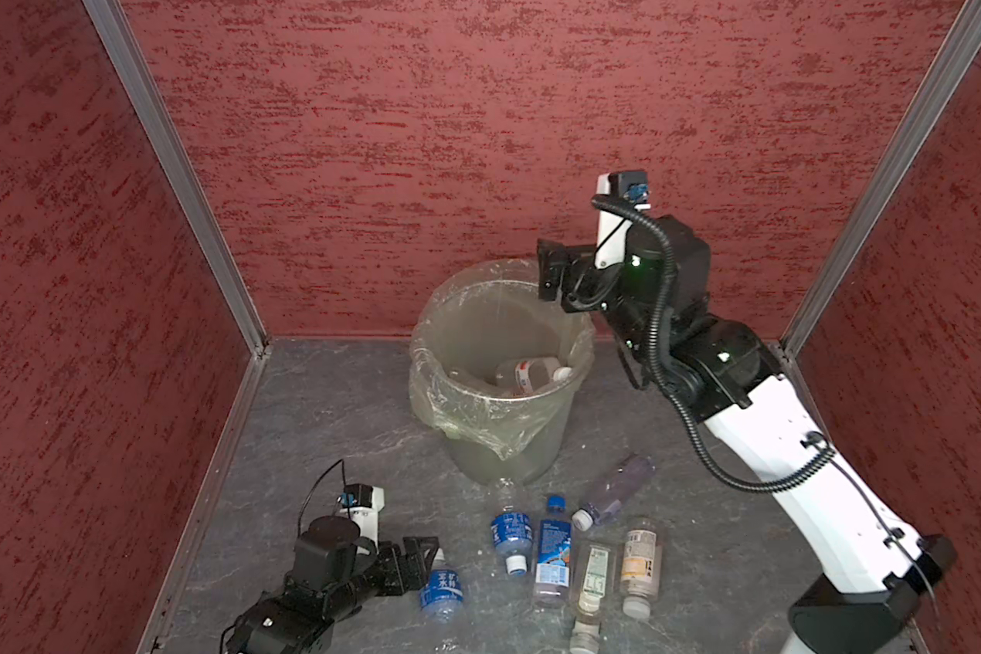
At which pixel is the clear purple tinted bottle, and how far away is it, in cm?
(636, 471), 101.5 cm
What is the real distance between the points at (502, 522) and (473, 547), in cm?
7.8
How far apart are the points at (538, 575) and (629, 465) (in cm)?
27.8
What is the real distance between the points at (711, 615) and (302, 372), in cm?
90.6
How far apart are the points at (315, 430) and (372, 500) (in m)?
0.400
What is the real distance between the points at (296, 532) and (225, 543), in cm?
42.1
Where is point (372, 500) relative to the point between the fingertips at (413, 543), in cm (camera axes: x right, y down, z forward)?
-4.3, -7.7, -7.5
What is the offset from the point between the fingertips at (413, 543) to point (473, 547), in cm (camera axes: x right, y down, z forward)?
8.1, 3.7, 12.0
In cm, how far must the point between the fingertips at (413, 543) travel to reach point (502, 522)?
15.5
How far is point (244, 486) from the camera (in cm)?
102.1
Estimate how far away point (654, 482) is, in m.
1.014
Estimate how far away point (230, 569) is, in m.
0.916
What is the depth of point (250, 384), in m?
1.221
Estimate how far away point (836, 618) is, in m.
0.473
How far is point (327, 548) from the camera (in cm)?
59.8
